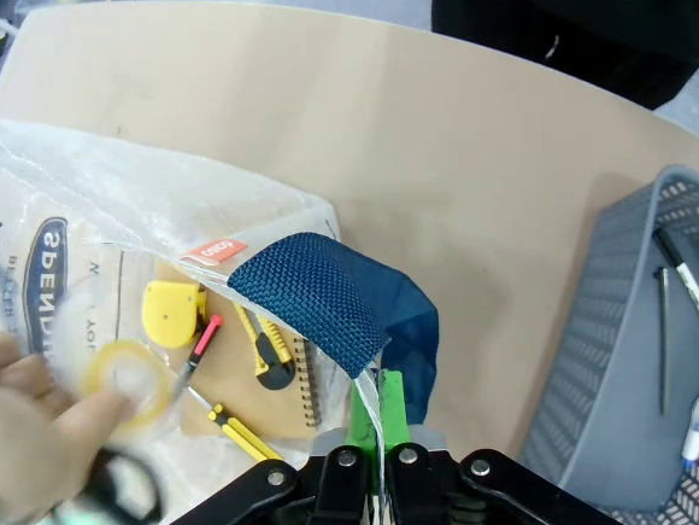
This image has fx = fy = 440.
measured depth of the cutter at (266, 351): 33.6 cm
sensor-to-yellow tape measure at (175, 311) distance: 34.8 cm
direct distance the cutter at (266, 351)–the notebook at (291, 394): 4.4 cm
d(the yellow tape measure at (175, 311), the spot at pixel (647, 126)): 45.8 cm
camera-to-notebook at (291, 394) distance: 34.9 cm
